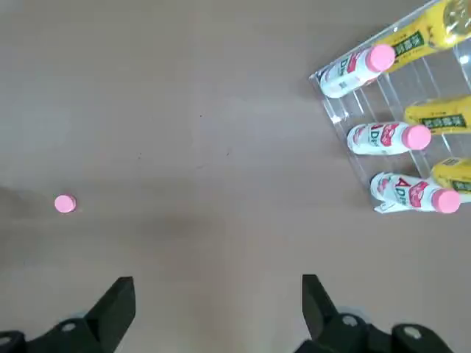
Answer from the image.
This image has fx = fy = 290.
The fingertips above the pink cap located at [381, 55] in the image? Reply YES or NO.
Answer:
NO.
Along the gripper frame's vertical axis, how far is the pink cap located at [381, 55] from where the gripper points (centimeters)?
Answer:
20.8 up
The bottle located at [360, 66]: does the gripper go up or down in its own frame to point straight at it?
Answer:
up
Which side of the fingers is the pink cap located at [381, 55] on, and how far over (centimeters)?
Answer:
22.9 to the right
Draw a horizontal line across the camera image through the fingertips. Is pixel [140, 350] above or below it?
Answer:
Below.
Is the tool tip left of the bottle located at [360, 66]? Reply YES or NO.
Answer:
YES.
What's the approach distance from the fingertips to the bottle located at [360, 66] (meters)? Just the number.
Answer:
0.330
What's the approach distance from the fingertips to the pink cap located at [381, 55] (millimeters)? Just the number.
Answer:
303
